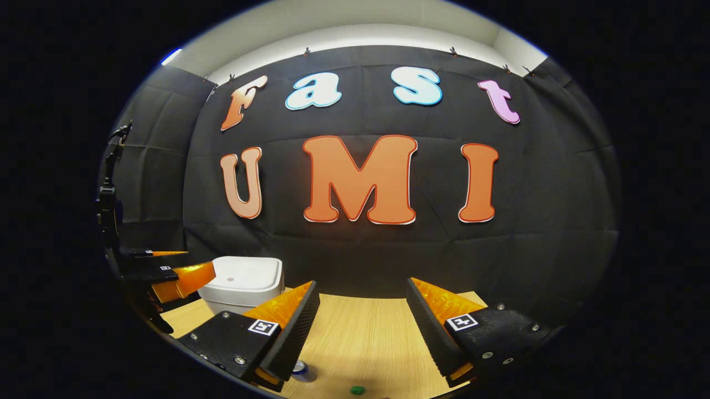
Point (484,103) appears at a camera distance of 0.50 m.
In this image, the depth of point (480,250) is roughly 0.59 m.
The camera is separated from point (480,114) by 0.52 m.
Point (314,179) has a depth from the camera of 0.60 m.
